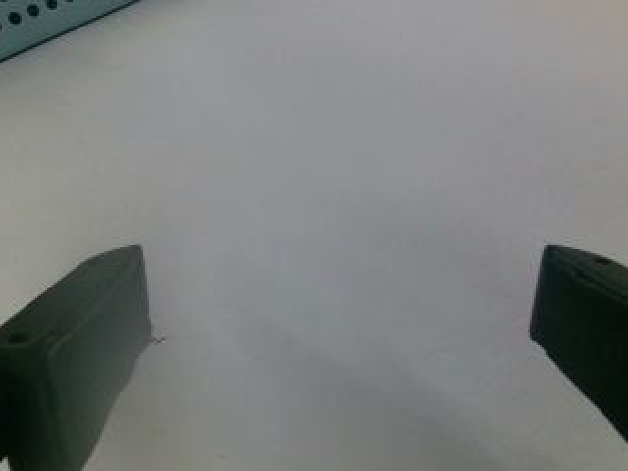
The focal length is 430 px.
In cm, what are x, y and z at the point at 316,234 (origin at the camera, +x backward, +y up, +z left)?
(-18.1, 0.0, -0.1)

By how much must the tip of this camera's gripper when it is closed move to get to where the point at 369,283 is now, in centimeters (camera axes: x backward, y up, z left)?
(-5.1, -1.2, -1.6)

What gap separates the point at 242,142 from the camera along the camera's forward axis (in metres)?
0.225

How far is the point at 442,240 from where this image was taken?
175mm

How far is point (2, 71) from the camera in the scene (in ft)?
0.973

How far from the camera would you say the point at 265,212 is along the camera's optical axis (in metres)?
0.191

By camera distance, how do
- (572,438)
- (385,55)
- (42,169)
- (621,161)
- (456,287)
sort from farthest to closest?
(385,55), (42,169), (621,161), (456,287), (572,438)

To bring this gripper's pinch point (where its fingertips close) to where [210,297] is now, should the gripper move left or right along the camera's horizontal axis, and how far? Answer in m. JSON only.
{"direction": "left", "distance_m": 0.045}

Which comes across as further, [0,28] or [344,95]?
[0,28]

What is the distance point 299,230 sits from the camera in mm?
183

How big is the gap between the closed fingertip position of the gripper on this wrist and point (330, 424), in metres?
0.055

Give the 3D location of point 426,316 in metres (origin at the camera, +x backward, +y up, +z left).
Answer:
(-0.153, -0.029, -0.040)

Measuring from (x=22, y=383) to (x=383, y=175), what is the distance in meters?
0.169

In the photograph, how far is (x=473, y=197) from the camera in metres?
0.190

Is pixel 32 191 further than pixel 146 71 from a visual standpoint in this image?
No

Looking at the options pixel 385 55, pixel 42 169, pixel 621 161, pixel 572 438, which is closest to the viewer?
pixel 572 438

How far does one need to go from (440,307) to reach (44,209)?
186 millimetres

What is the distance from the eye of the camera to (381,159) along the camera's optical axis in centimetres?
20.9

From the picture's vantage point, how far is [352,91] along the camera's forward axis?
250 mm

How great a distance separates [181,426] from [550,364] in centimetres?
12.0

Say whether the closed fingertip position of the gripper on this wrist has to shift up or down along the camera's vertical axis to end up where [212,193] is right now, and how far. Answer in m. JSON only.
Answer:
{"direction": "up", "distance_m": 0.026}

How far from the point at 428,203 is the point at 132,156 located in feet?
0.502

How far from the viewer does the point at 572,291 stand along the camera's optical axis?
0.268ft

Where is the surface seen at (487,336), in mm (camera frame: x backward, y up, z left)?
(-147, -34, -59)

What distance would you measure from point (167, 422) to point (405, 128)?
17.4 cm

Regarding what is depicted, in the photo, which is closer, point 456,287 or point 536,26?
point 456,287

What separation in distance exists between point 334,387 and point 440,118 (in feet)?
0.506
